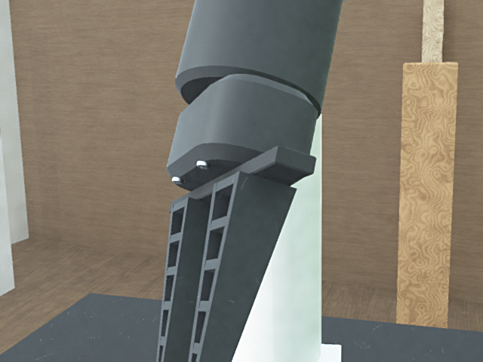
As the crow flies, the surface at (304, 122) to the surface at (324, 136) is 3.6 metres.
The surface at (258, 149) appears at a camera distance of 0.2 metres.
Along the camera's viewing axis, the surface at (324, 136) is 3.8 metres out.
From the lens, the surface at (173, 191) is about 4.3 metres away.
